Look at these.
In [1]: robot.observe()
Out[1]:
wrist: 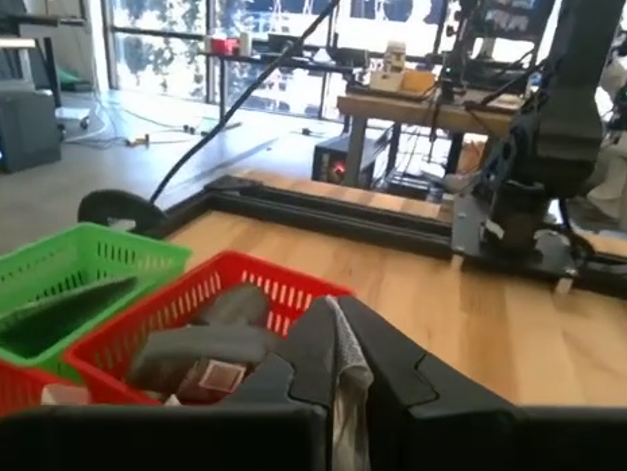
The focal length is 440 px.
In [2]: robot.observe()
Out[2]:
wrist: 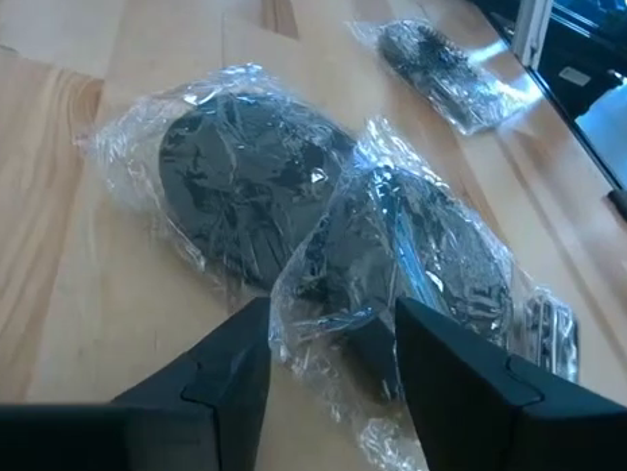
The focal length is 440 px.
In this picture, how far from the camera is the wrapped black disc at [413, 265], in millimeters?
124 millimeters from the camera.
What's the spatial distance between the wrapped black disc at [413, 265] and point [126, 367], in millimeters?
It's about 79 millimeters.
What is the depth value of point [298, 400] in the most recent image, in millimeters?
Maybe 114 millimeters.
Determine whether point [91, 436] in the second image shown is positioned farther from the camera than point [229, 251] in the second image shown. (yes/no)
No
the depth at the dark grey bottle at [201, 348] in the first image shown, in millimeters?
I'd say 221 millimeters.
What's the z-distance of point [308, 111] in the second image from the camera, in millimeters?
180 millimeters, roughly.
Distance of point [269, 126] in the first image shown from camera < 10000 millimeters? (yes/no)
Yes
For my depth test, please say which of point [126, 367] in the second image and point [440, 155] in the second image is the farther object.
It's point [440, 155] in the second image.
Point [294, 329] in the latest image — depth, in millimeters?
Point [294, 329] in the latest image sits about 114 millimeters away.
